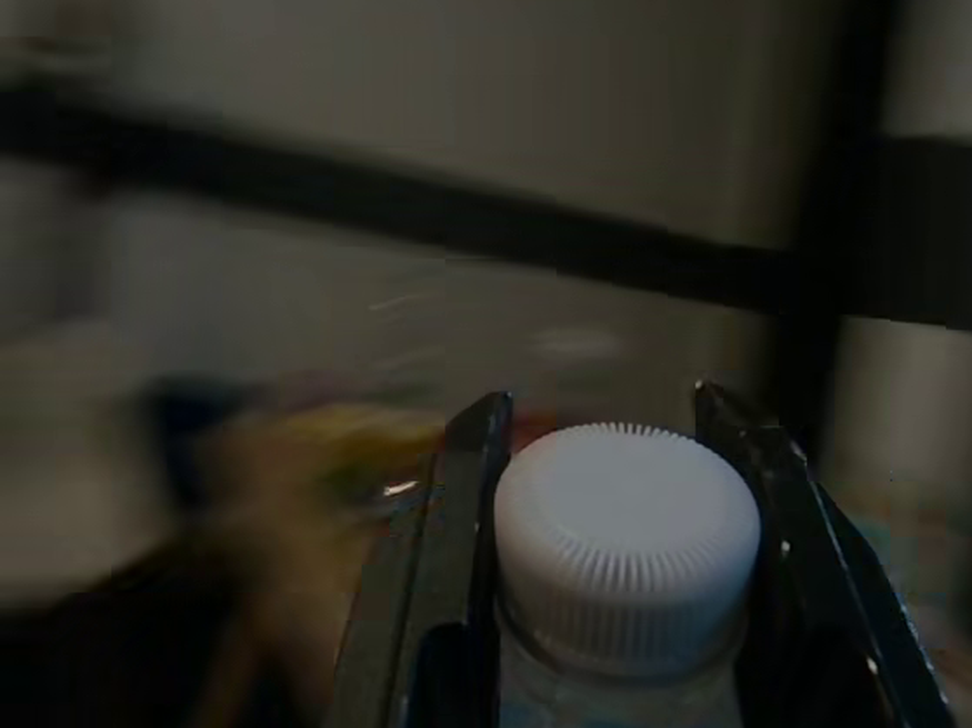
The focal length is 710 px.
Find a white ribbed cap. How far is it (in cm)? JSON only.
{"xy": [628, 529], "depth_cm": 6.8}
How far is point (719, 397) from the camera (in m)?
0.09
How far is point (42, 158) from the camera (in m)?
0.78
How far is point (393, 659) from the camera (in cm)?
6.1
